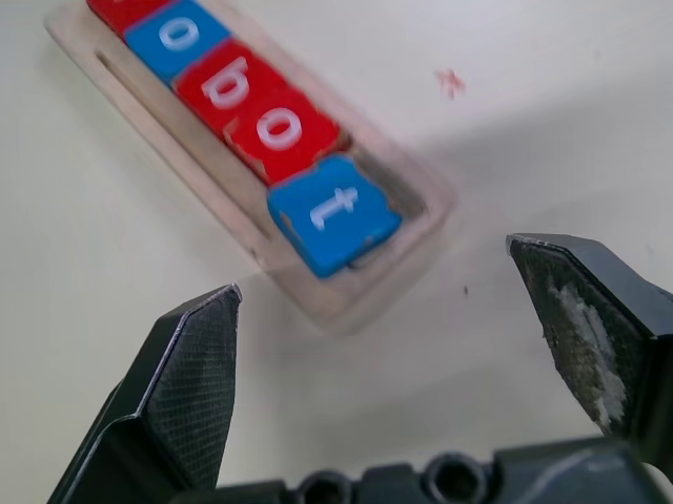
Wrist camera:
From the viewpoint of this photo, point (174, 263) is 4.8 inches away.
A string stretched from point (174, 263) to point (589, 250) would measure 4.1 inches.
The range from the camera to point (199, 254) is 4.8 inches.
